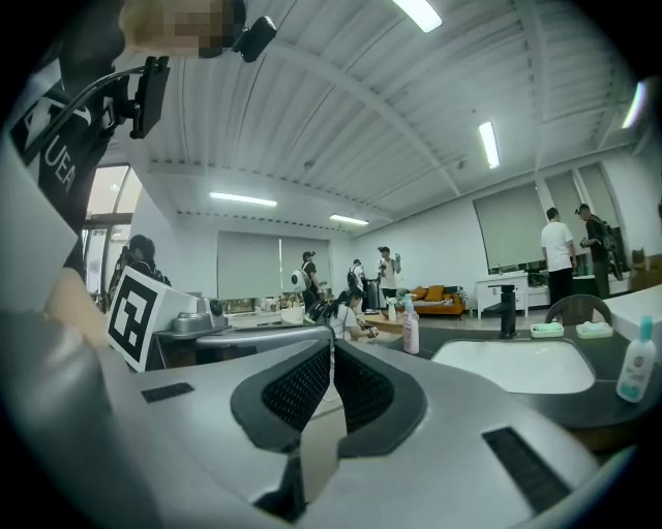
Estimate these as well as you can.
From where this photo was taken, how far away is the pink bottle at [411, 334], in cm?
40.9 cm
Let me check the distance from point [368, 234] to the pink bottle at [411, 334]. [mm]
5101 mm
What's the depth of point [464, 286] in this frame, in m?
2.921 m
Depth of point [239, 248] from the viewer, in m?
3.763 m
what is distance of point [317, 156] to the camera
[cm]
209.9 cm
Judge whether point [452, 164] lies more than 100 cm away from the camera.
Yep
